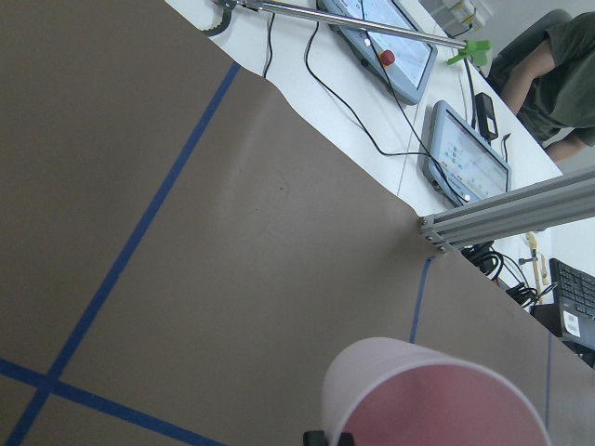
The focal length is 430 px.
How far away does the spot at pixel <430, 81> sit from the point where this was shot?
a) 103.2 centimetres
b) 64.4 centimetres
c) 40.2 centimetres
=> a
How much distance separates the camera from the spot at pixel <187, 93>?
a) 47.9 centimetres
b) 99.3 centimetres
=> a
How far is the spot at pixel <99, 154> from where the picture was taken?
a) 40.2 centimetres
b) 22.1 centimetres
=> a
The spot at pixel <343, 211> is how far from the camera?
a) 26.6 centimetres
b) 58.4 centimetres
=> b
